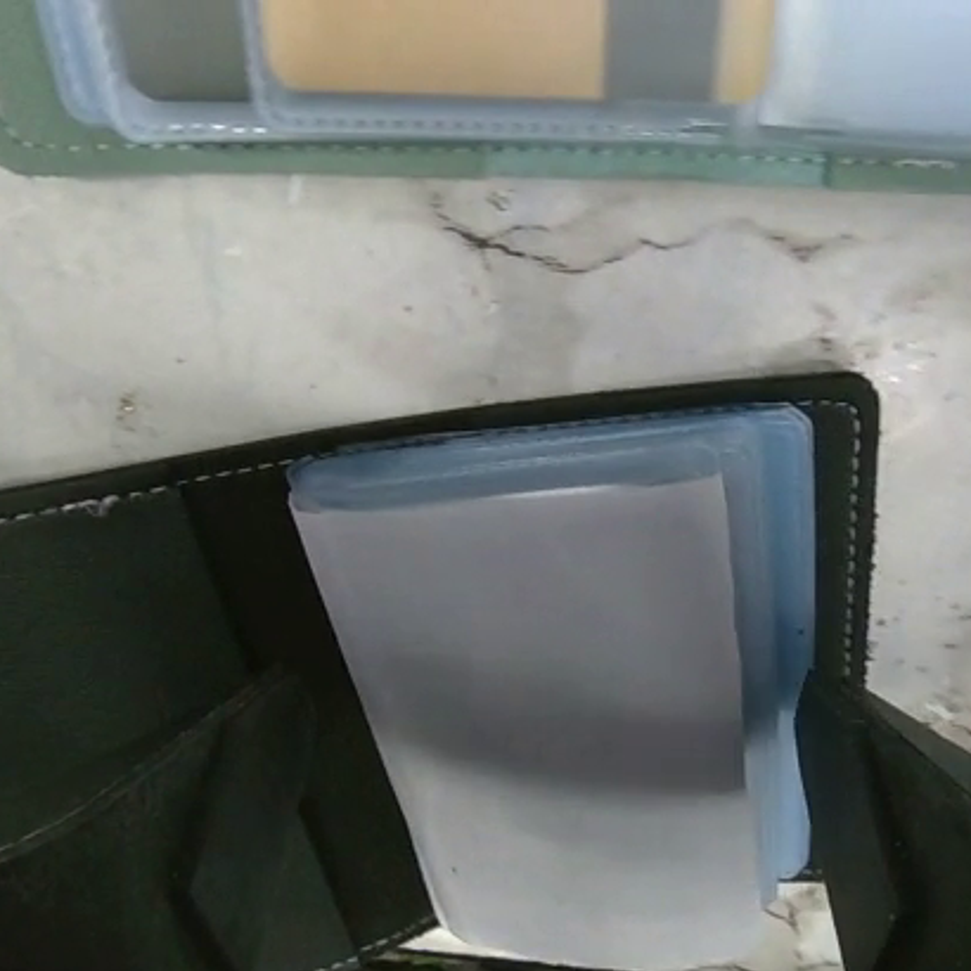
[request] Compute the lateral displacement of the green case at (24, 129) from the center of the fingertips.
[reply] 5.8 cm left
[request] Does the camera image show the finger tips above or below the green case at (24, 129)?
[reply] below
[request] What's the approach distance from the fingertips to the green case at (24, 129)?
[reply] about 2.5 cm
